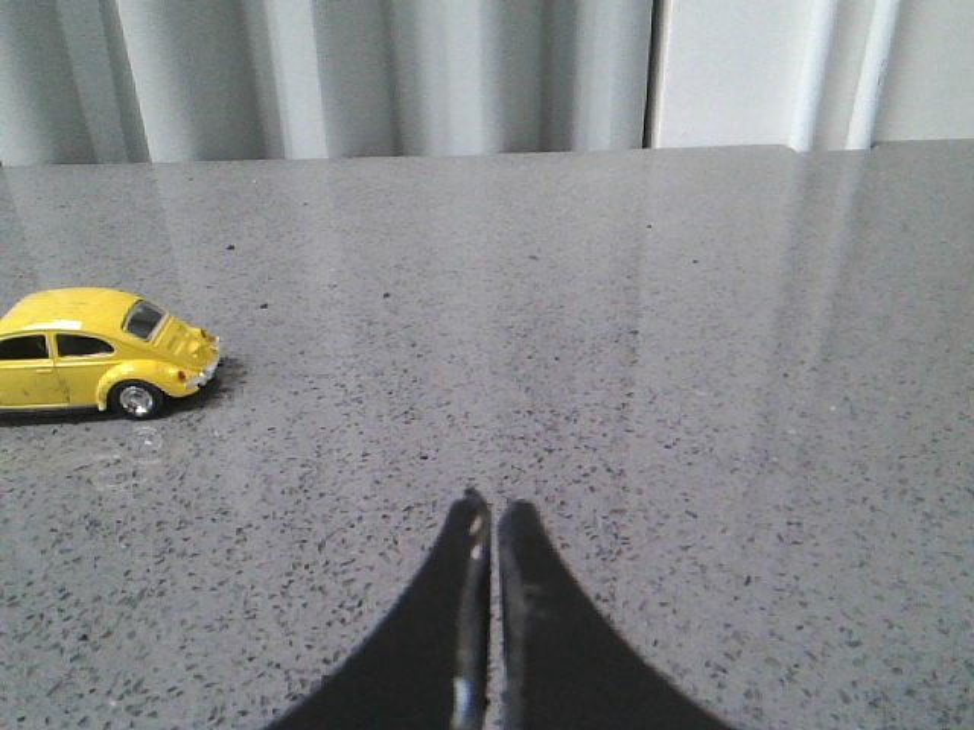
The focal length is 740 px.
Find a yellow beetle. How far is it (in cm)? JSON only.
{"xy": [102, 349], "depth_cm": 27.4}
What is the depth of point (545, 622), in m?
0.079
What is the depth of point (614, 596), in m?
0.202
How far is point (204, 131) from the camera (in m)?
0.624
